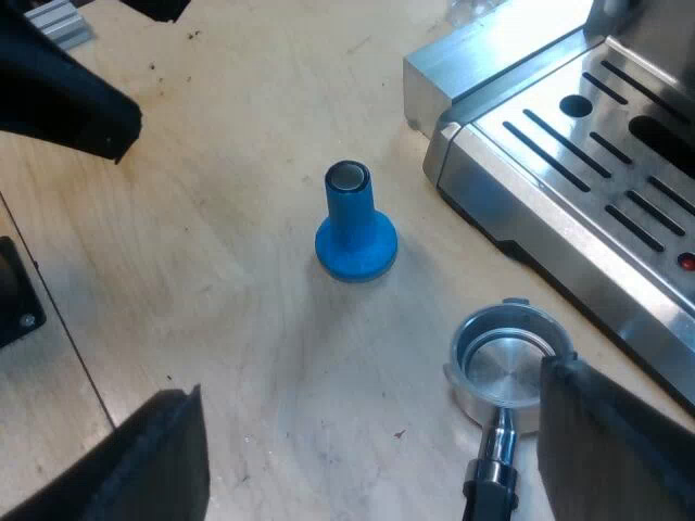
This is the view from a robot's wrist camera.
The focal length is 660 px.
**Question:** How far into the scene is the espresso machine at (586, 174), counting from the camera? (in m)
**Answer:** It's 0.361 m away.

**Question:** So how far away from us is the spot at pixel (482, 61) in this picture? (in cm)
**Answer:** Approximately 42.4 cm.

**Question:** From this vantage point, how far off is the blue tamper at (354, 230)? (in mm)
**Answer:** Maybe 378 mm.

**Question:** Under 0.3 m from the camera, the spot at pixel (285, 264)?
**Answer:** No

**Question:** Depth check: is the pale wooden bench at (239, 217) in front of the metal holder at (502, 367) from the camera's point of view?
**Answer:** No

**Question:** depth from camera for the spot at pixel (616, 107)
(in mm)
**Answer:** Roughly 385 mm from the viewpoint.

